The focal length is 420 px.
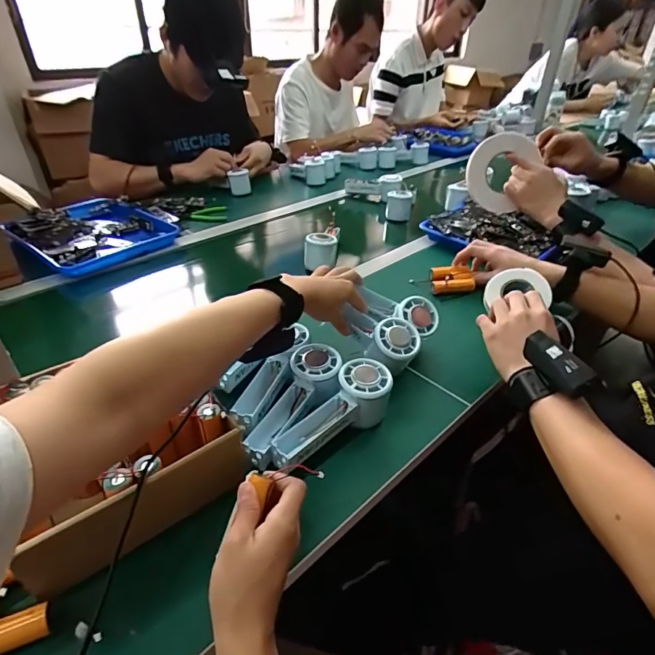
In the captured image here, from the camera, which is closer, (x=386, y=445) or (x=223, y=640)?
(x=223, y=640)

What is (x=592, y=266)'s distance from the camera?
2.165ft

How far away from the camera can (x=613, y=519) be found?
32.6 cm

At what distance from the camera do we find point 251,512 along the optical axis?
0.328 m

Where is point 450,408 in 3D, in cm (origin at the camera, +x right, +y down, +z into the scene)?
(14.6, 9.6, 49.9)

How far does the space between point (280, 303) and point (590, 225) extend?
0.608 m

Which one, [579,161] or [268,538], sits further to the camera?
[579,161]

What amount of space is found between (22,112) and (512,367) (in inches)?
98.47

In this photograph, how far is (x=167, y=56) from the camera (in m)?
1.049

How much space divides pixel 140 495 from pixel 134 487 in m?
0.012

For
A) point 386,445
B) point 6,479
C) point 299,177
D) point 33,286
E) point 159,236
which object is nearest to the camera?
point 6,479

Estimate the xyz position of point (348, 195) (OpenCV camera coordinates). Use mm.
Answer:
(56, -355, 1127)

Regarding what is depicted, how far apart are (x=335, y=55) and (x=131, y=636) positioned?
160.9 centimetres

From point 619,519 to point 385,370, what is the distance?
0.234m

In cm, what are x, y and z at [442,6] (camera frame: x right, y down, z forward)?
(45.7, -127.9, 167.6)

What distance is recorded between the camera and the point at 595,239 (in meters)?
0.729

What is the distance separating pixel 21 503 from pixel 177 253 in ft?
2.274

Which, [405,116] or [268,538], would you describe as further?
[405,116]

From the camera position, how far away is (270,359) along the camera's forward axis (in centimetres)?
49.6

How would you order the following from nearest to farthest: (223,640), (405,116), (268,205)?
(223,640)
(268,205)
(405,116)

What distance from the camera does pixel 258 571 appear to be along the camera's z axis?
0.292 meters

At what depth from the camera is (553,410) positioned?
40.8 cm

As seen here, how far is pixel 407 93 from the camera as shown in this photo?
183.5cm
